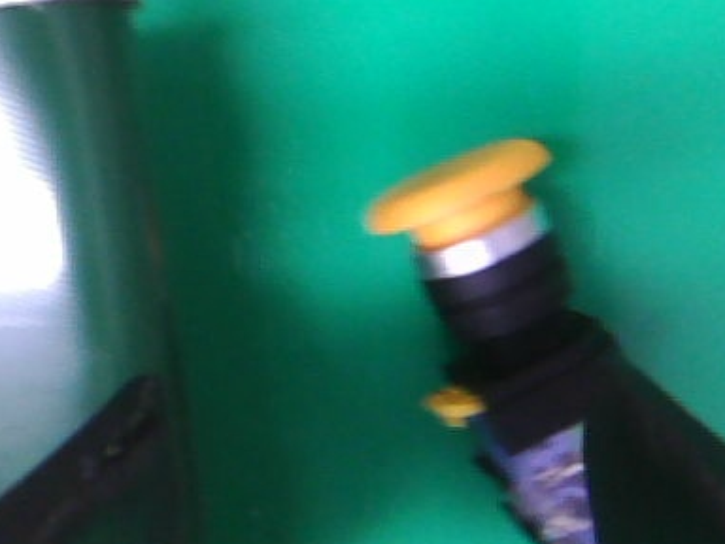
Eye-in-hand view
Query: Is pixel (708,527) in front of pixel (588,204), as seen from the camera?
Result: Yes.
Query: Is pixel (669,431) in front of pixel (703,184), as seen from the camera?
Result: Yes.
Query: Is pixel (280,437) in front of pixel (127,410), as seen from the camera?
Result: No.
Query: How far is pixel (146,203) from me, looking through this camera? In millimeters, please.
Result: 142 millimetres.
